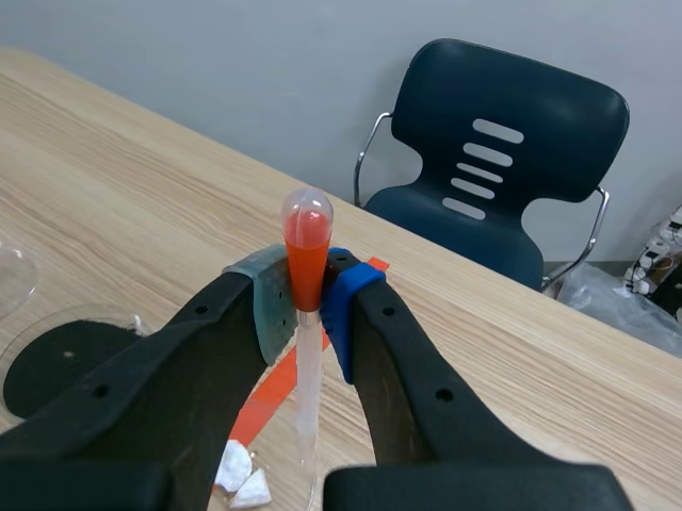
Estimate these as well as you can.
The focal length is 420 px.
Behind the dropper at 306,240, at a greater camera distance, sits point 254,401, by 18.1 centimeters.
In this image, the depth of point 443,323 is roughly 35.2 centimeters.
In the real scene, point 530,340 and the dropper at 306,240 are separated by 32.1 centimeters, point to point.
